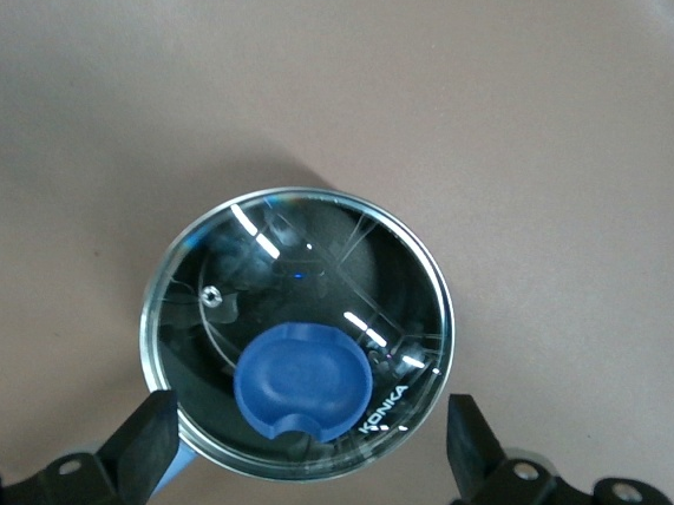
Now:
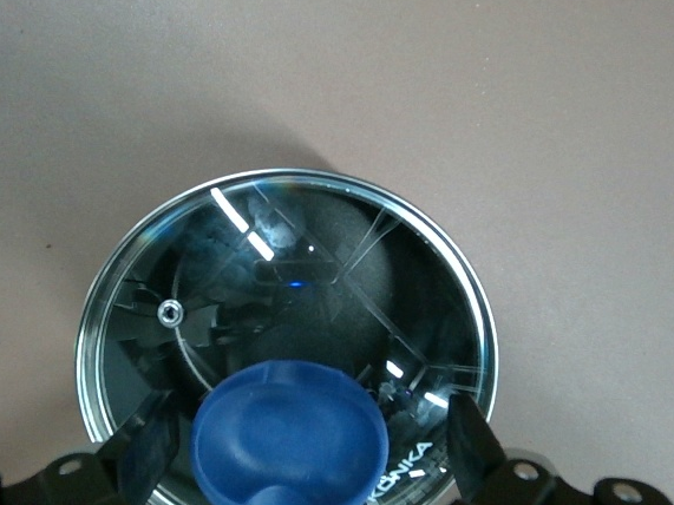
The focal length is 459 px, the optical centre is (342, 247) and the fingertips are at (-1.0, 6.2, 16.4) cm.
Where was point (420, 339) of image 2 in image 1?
[398, 314]
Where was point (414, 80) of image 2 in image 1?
[386, 107]
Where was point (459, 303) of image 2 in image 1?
[427, 286]
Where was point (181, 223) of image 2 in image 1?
[214, 232]
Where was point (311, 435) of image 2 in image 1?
[318, 377]
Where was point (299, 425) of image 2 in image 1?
[309, 369]
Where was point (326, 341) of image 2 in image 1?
[326, 315]
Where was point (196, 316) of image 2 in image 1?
[224, 300]
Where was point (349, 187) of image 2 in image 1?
[337, 198]
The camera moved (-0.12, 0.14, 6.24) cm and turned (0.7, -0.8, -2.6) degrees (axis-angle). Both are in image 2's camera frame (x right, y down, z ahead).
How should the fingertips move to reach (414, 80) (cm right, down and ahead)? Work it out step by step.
Same point in image 1: (386, 107)
Lens distortion: small
Without the rotation = (386, 107) rotated by (-0.7, 0.8, 2.6) degrees = (398, 115)
Shift in y = 115 − 80 = 35 px
Pixels from centre = 115 − 247 = -132 px
Depth = (focal length × move down − pixels from centre × move ahead) ÷ shift = (459 × 0.14 − (-132) × 6.24) ÷ 35 = (64.26 − (-823.68)) ÷ 35 = 887.94 ÷ 35 = 25.4 cm
Right of the camera = (x − centre x) × depth ÷ focal length = (414 − 342) × 25.4 ÷ 459 = 4.0 cm
Down from the camera = (y − centre y) × depth ÷ focal length = (80 − 247) × 25.4 ÷ 459 = -9.2 cm
Offset = (right, down, depth) − fingertips = (4.0, -9.2, 25.4) − (-1.0, 6.2, 16.4) = (5.0, -15.4, 9.0) cm
If I closed now, would that point be between the fingertips? no
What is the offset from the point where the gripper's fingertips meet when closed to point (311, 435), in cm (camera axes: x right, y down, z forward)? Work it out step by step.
Same point in image 1: (318, 377)
Lens distortion: small
Without the rotation = (318, 377) rotated by (-0.7, 0.8, 2.6) degrees = (318, 382)
Shift in y = 382 − 435 = -53 px
Pixels from centre = 382 − 247 = 135 px
Depth = (focal length × move down − pixels from centre × move ahead) ÷ shift = (459 × 0.14 − 135 × 6.24) ÷ (-53) = (64.26 − 842.4) ÷ (-53) = -778.14 ÷ (-53) = 14.7 cm
Right of the camera = (x − centre x) × depth ÷ focal length = (311 − 342) × 14.7 ÷ 459 = -1.0 cm
Down from the camera = (y − centre y) × depth ÷ focal length = (435 − 247) × 14.7 ÷ 459 = 6.0 cm
Offset = (right, down, depth) − fingertips = (-1.0, 6.0, 14.7) − (-1.0, 6.2, 16.4) = (0.0, -0.2, -1.7) cm
If I closed now, would that point be between the fingertips? yes
